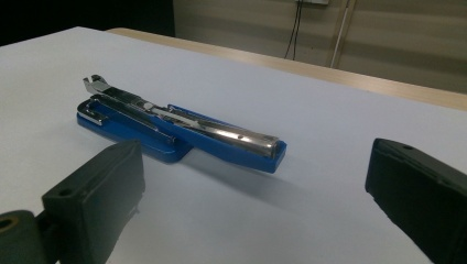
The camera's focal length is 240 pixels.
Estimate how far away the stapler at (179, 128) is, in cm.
20.1
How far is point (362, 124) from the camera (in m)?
0.246
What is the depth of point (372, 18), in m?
1.174
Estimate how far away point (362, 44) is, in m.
1.254
